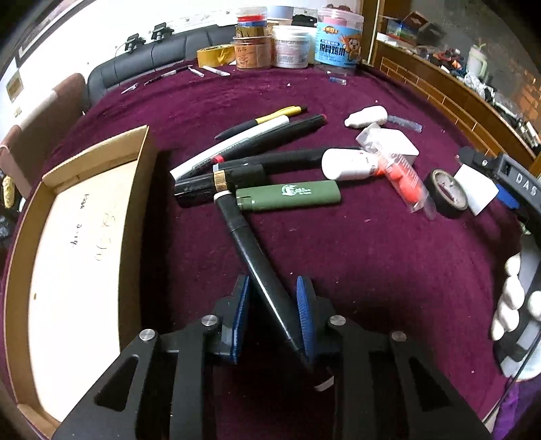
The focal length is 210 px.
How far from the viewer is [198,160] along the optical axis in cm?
17.1

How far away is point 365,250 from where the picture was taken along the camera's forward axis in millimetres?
140

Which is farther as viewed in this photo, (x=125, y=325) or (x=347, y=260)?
(x=347, y=260)

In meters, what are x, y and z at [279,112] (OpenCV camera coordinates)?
(0.010, -0.139, 0.222)

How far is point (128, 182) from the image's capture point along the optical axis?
17.1 cm

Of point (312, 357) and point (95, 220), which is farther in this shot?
point (95, 220)

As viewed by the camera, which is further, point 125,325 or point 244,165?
point 244,165

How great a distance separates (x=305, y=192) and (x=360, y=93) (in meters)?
0.298

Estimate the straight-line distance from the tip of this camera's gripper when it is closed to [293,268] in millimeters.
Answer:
17

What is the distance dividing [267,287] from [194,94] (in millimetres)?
337

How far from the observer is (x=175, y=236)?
14.4 centimetres

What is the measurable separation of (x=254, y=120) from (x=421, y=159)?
0.696 ft

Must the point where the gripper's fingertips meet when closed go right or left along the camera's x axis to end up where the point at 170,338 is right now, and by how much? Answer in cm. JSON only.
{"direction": "left", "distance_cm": 4.1}

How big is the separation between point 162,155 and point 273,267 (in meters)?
0.171

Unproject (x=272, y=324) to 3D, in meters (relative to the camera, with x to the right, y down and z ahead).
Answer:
(0.001, 0.051, 0.103)

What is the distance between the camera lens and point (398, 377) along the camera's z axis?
0.045 meters

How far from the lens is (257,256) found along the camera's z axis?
0.405 ft

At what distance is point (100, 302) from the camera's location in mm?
110

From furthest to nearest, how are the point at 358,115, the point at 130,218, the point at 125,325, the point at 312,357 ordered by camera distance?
1. the point at 358,115
2. the point at 130,218
3. the point at 125,325
4. the point at 312,357

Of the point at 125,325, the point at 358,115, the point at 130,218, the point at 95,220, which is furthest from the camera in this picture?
the point at 358,115

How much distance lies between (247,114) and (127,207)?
0.623ft

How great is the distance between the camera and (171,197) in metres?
0.164

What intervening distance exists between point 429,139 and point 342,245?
0.266 meters

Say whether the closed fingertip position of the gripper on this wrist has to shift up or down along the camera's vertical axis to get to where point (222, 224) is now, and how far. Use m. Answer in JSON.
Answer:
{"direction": "up", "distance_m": 0.038}

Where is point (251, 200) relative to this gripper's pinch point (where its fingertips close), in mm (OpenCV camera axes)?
(-14, -55, 18)

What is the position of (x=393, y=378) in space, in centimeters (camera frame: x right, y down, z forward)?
(4.2, 5.2, 4.8)

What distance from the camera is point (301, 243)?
0.143m
